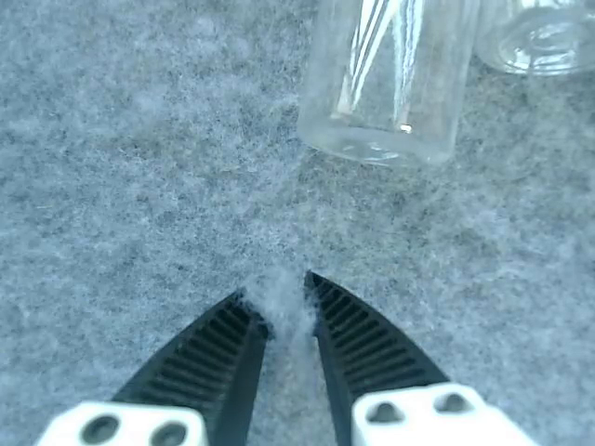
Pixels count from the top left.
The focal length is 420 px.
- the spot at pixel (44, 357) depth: 13.9 centimeters
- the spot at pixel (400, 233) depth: 13.1 centimeters
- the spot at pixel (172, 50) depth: 13.9 centimeters
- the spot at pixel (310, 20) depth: 13.6 centimeters
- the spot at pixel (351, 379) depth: 9.1 centimeters
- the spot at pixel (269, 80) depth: 13.6 centimeters
